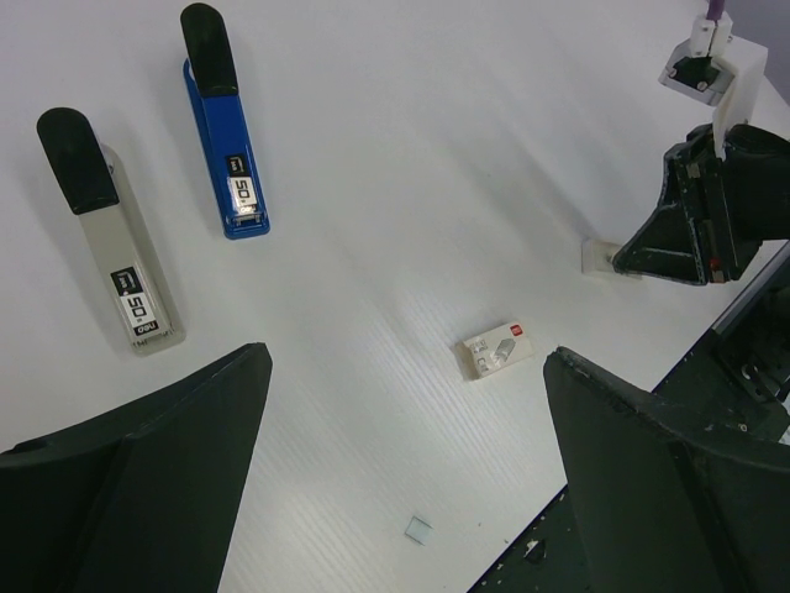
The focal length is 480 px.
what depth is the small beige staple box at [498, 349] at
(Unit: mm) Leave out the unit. 365
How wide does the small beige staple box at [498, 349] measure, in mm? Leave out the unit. 30
